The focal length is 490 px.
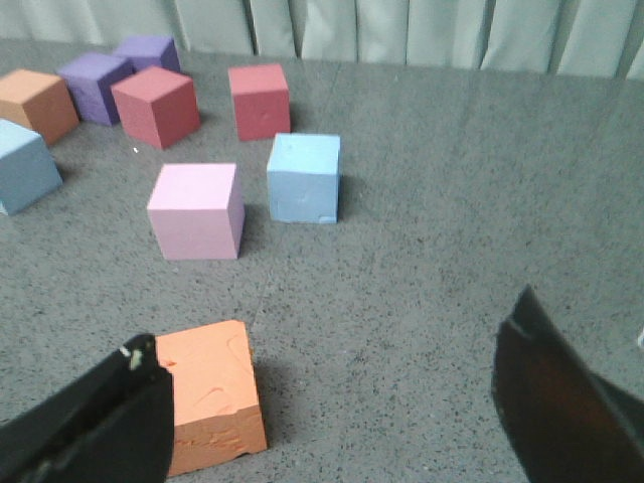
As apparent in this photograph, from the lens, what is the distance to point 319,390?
33.9 centimetres

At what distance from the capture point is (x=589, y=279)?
0.409m

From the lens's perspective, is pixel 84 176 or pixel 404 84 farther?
pixel 404 84

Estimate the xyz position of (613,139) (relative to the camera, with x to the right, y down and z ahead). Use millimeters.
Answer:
(327, -101, 556)

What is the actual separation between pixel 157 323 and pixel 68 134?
1.028ft

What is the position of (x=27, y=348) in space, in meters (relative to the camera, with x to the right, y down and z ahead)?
(-0.210, 0.086, 0.361)

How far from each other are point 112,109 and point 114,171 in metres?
0.100

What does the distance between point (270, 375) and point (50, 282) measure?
20.4 centimetres

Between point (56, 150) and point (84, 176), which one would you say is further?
point (56, 150)

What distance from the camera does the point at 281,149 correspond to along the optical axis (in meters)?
0.447

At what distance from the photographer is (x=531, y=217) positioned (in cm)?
46.3

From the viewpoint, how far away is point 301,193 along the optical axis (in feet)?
1.439

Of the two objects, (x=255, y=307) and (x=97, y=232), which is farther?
(x=97, y=232)

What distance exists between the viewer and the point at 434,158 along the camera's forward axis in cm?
53.3

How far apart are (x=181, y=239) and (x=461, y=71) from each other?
1.543ft

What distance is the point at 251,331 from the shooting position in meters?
0.373

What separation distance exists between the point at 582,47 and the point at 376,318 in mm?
505

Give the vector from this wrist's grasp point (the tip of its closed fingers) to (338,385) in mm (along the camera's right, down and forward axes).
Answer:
(11, 75, 224)

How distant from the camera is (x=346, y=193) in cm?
49.3

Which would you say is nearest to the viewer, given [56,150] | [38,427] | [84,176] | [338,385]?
[38,427]

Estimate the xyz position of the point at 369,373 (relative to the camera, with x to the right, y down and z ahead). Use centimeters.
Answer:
(3.6, 10.1, 34.8)

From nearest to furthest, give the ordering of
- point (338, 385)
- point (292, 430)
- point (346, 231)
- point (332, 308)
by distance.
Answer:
1. point (292, 430)
2. point (338, 385)
3. point (332, 308)
4. point (346, 231)

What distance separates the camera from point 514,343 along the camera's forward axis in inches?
4.07

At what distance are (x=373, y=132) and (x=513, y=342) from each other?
0.489 m

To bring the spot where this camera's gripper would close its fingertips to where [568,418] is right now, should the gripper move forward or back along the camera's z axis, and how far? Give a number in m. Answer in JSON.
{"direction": "back", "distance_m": 0.032}

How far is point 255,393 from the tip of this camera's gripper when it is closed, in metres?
0.172

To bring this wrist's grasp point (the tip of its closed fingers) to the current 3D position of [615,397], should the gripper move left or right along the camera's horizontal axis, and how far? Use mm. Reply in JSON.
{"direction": "right", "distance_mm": 44}
